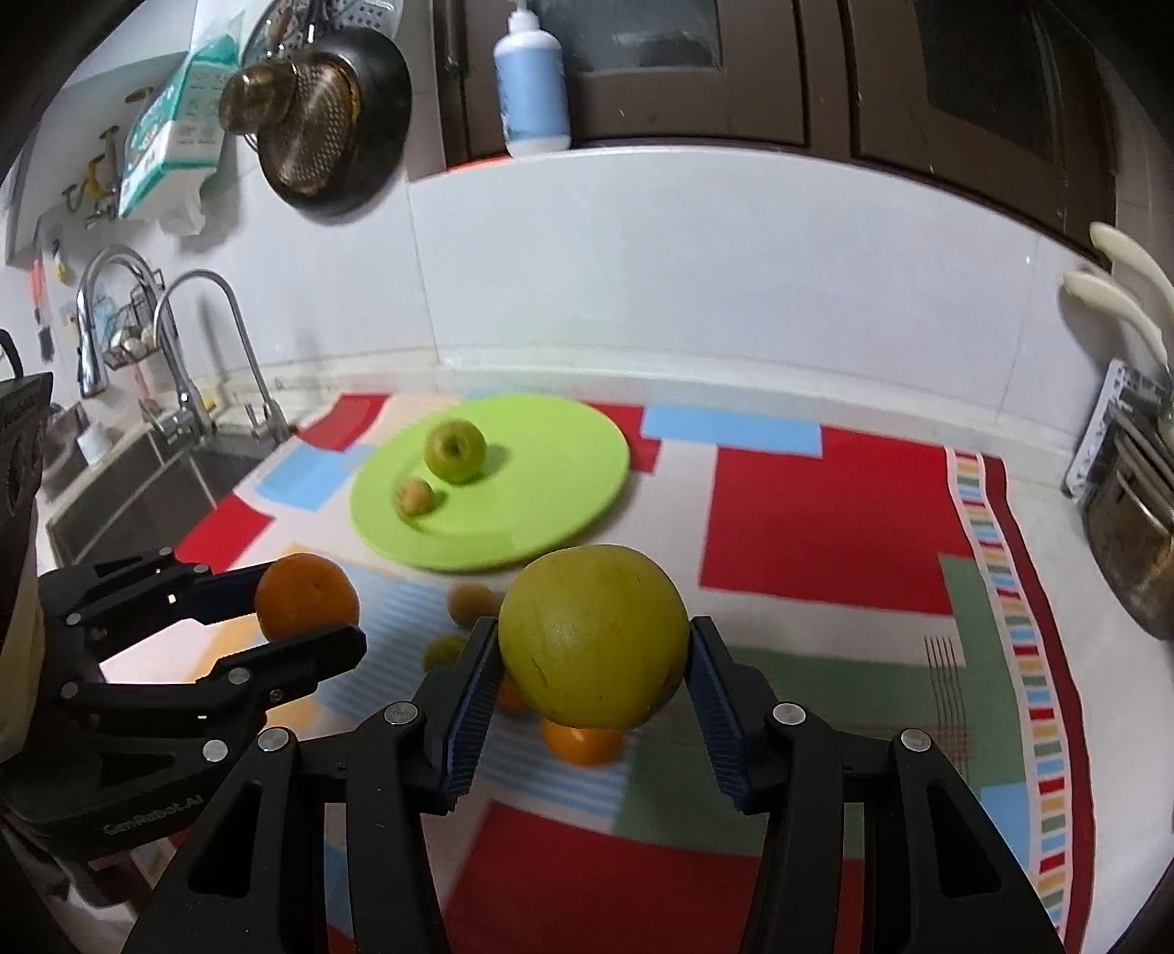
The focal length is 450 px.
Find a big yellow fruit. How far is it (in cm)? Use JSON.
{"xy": [593, 624], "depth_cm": 9.5}
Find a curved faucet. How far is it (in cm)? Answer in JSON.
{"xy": [275, 422], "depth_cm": 45.6}
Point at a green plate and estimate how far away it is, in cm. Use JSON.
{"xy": [556, 461], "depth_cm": 35.3}
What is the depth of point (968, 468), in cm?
29.8
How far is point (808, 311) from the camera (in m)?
0.32
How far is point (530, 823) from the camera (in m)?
0.16
